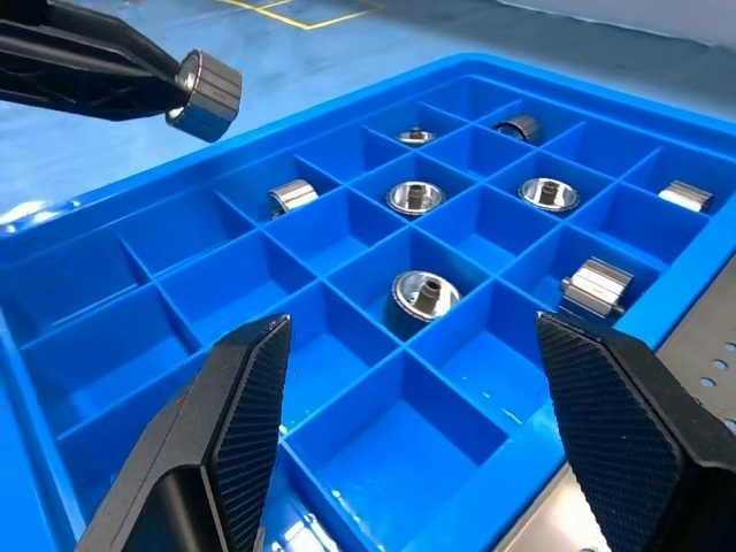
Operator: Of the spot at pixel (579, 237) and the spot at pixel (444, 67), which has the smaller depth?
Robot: spot at pixel (579, 237)
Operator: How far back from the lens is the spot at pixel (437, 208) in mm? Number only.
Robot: 244
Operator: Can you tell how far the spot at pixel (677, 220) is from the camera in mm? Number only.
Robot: 238
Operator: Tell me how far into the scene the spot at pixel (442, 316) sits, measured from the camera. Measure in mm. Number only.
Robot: 189
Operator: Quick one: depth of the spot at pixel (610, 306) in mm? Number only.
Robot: 199
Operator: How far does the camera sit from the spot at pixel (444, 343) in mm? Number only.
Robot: 201
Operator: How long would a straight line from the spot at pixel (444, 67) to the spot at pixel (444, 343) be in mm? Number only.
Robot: 237
